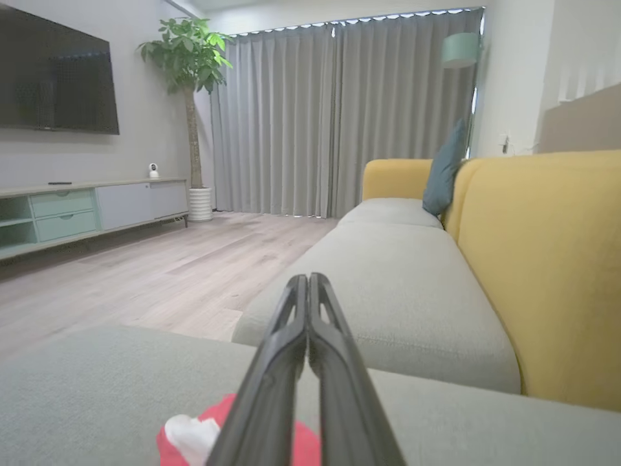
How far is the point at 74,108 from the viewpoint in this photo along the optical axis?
2312 millimetres

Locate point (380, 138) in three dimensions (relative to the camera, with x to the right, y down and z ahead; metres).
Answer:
(0.761, -1.035, 3.602)

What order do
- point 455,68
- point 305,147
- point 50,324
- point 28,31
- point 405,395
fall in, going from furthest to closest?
point 305,147, point 455,68, point 28,31, point 50,324, point 405,395

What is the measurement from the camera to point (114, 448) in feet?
0.936

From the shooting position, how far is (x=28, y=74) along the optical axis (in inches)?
78.91

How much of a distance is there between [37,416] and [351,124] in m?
3.695

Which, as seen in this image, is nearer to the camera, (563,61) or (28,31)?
(563,61)

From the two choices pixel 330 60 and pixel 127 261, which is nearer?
pixel 127 261

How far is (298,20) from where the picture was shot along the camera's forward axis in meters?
3.594

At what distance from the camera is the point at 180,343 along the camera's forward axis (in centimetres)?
50.0

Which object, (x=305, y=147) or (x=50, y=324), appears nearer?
(x=50, y=324)

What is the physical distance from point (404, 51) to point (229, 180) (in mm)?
2461

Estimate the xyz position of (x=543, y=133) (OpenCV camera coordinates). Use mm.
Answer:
(1073, -461, 1499)

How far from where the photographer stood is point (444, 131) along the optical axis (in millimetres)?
3409

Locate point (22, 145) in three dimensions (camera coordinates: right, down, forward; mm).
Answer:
(-1883, -578, 2050)

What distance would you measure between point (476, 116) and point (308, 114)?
1745mm

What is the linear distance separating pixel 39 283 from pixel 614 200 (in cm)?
232.7

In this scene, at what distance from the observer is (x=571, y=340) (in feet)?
1.494

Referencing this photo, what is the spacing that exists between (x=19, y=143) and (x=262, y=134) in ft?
7.896

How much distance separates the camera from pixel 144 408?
0.339 m

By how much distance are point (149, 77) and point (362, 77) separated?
2139 millimetres

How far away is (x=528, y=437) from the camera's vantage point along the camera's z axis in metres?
0.306

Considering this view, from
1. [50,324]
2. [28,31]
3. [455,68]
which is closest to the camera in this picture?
[50,324]
